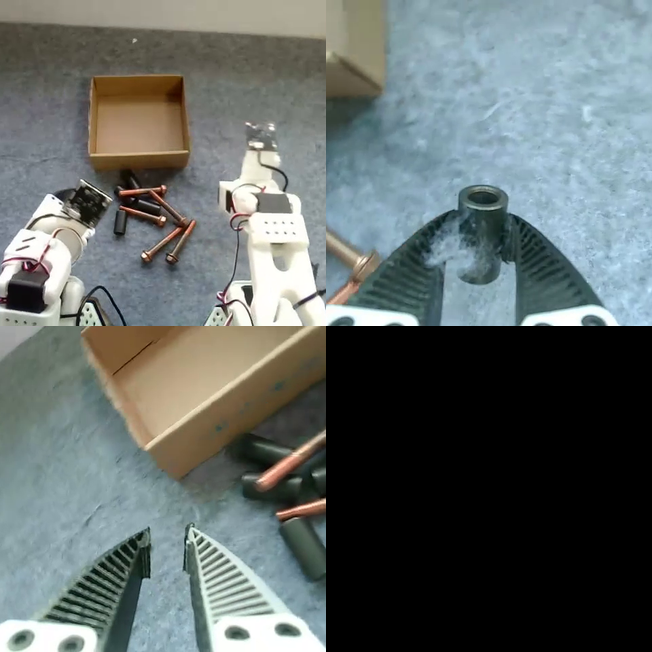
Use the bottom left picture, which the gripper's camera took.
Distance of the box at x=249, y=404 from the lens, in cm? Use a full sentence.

In this image, the depth of the box at x=249, y=404 is roughly 19.9cm.

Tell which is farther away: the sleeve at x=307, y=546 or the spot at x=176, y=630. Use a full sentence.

Comparing the spot at x=176, y=630 and the sleeve at x=307, y=546, the more distant object is the spot at x=176, y=630.

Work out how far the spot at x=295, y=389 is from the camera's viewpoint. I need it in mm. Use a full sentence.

The camera is separated from the spot at x=295, y=389 by 208mm.

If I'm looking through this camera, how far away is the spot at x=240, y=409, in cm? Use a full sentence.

The spot at x=240, y=409 appears at a camera distance of 19.8cm.

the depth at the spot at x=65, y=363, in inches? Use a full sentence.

Relative to the camera, the spot at x=65, y=363 sits at a depth of 13.9in.

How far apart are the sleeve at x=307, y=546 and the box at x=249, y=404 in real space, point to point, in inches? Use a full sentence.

The distance from the sleeve at x=307, y=546 to the box at x=249, y=404 is 3.7in.

